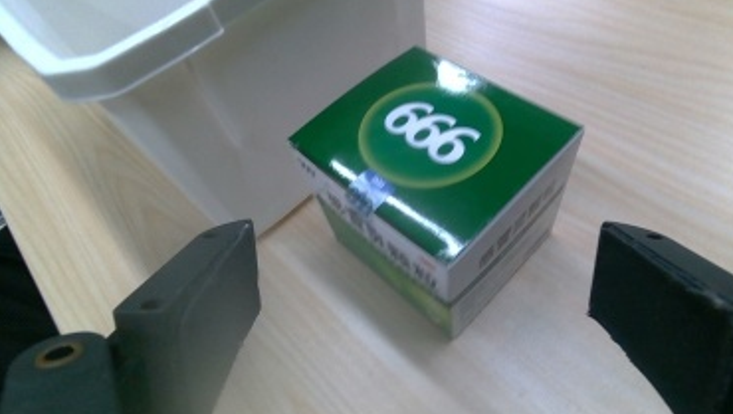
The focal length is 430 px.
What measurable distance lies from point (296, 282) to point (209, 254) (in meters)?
0.143

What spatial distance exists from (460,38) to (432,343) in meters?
0.225

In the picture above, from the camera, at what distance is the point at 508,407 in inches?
6.78

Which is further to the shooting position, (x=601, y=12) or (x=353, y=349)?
(x=601, y=12)

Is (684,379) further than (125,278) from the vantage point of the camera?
No

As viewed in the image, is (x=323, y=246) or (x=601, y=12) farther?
(x=601, y=12)

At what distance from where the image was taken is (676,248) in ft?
0.260

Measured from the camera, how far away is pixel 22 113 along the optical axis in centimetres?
36.8

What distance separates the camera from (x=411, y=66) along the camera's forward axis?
0.188 m

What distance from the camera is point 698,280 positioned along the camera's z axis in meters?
0.069

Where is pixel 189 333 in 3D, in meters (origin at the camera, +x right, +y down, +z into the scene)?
(-0.028, 0.020, 0.069)

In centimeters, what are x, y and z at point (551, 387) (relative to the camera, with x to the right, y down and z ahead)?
(7.7, 7.5, 17.3)

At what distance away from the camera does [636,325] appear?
8.1 centimetres

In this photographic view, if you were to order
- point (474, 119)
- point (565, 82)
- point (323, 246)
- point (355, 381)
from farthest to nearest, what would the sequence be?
point (565, 82), point (323, 246), point (355, 381), point (474, 119)

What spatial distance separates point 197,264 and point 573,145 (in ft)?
0.438

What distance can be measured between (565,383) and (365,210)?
0.111 metres

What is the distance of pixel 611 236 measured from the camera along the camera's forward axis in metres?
0.087

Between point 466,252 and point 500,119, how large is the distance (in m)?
0.056

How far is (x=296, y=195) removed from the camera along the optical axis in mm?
239

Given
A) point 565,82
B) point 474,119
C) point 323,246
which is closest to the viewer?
point 474,119

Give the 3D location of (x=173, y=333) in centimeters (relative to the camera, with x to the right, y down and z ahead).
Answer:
(-2.9, 1.9, 6.6)

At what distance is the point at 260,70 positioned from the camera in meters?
0.177

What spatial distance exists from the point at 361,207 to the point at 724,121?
0.220 m
